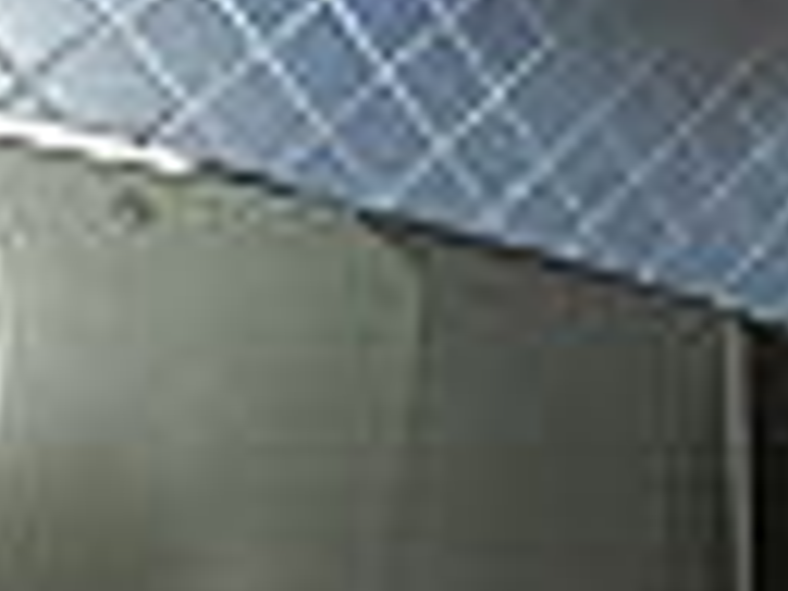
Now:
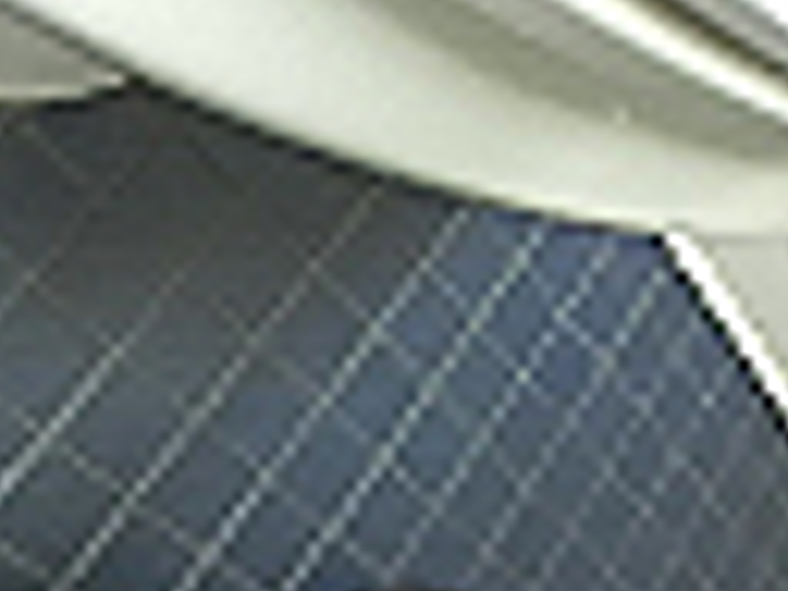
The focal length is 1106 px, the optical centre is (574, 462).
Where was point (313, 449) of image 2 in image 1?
[710, 229]
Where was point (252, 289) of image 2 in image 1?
[685, 91]
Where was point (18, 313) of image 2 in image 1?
[540, 70]
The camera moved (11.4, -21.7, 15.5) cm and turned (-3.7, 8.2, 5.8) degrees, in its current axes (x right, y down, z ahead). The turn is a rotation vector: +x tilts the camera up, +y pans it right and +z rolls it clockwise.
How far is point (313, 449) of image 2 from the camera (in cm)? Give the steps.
Match in image 1: (710, 229)
Lens distortion: small
Without the rotation = (710, 229) rotated by (3.7, -8.2, -5.8) degrees = (524, 150)
Shift in y = 150 - 449 = -299 px
Pixels from centre = 150 - 462 = -312 px
Depth = (focal length · move down - pixels from centre · move ahead) / shift = (1106 · (-21.7) - (-312) · 15.5) / (-299) = (-24000.2 - (-4836)) / (-299) = -19164.2 / (-299) = 64.1 cm
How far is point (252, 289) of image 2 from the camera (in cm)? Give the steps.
Match in image 1: (685, 91)
Lens distortion: small
Without the rotation = (685, 91) rotated by (3.7, -8.2, -5.8) degrees = (485, 9)
Shift in y = 9 - 289 = -280 px
Pixels from centre = 9 - 462 = -453 px
Depth = (focal length · move down - pixels from centre · move ahead) / shift = (1106 · (-21.7) - (-453) · 15.5) / (-280) = (-24000.2 - (-7021.5)) / (-280) = -16978.7 / (-280) = 60.6 cm
